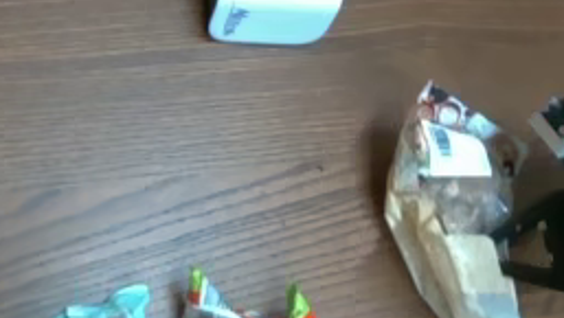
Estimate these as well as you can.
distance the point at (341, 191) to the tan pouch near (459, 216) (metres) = 0.085
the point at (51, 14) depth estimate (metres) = 0.495
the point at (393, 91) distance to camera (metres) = 0.568
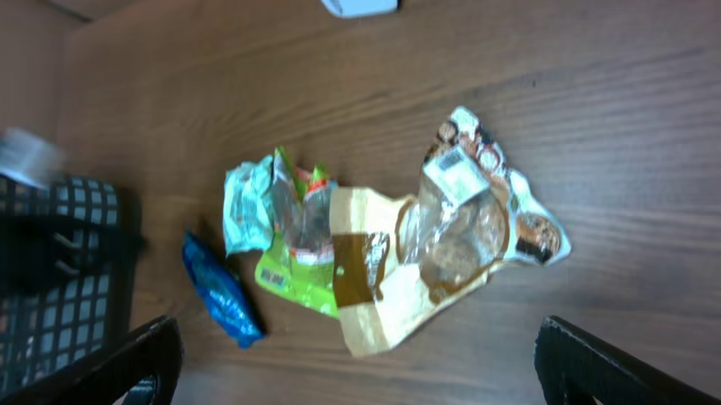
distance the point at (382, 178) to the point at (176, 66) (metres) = 0.449
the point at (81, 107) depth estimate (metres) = 0.784
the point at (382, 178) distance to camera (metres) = 0.399
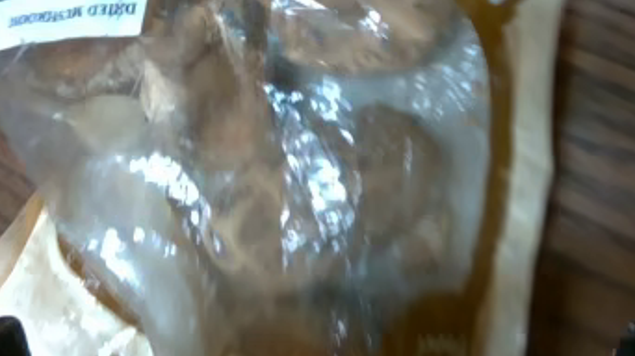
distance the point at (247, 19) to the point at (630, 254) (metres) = 0.088
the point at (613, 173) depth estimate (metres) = 0.119
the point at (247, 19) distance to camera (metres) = 0.111
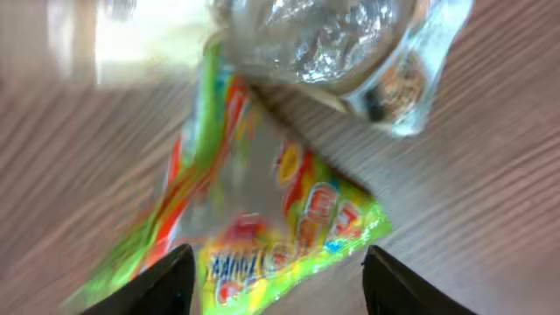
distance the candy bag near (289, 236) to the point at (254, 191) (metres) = 0.040
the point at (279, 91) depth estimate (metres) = 0.182
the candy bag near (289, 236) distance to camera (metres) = 0.194
